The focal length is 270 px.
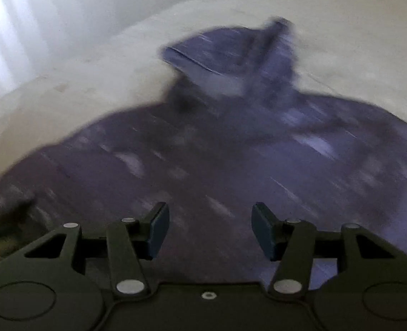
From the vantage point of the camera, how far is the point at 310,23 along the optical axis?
44.7 centimetres

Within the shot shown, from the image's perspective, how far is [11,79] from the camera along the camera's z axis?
103.9 centimetres

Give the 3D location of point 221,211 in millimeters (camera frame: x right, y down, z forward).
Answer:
(15, 39, 225)

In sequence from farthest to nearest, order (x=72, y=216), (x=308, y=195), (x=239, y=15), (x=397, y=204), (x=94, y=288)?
1. (x=239, y=15)
2. (x=72, y=216)
3. (x=308, y=195)
4. (x=397, y=204)
5. (x=94, y=288)

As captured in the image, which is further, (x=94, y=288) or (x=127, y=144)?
(x=127, y=144)

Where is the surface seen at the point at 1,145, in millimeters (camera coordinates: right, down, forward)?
(-433, -36, 448)

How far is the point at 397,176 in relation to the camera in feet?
0.593

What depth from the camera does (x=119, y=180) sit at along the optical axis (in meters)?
0.278

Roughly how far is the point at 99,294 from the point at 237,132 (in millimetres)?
247

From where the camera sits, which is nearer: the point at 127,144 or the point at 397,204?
the point at 397,204

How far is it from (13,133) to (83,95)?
0.188 m

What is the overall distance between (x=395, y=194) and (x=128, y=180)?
25.3cm

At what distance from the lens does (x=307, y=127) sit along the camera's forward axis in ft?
0.837

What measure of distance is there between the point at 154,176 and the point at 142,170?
1.8 cm

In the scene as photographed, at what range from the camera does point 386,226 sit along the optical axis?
155mm

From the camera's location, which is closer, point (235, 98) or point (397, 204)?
point (397, 204)

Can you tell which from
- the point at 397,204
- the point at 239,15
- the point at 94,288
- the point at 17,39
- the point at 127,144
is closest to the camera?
the point at 94,288

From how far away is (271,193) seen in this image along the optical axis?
22.2cm

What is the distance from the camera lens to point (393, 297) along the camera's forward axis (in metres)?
0.046

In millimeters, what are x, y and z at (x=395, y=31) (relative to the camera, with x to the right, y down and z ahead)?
(361, -246, 355)

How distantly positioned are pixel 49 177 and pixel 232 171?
0.230 metres

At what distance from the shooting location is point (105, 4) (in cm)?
112.5

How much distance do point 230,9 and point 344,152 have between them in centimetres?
56.2
